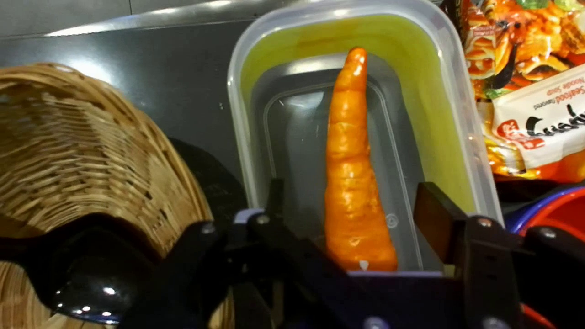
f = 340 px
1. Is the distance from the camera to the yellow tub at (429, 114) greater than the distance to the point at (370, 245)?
yes
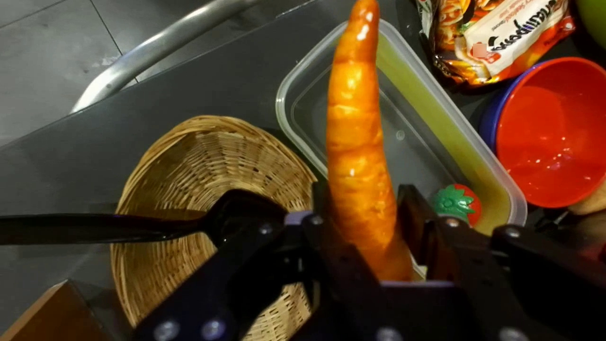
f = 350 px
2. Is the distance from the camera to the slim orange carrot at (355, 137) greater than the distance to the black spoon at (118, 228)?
no
